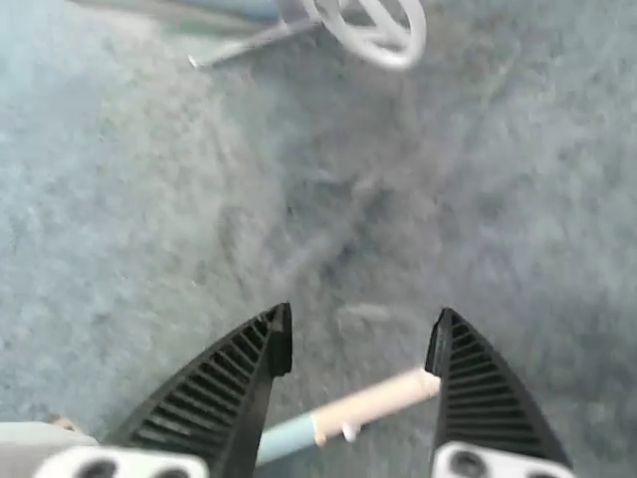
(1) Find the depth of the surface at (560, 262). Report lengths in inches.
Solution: Maybe 8 inches.
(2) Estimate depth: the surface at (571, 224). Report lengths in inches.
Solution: Estimated at 8 inches.
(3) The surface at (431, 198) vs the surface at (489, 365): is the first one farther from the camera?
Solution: yes
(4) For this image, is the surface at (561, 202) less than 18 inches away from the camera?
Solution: yes
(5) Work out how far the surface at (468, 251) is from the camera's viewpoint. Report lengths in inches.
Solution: I'd say 9 inches.
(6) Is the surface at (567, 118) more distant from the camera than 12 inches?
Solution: no
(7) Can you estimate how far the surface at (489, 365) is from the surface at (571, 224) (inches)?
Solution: The distance is about 5 inches.
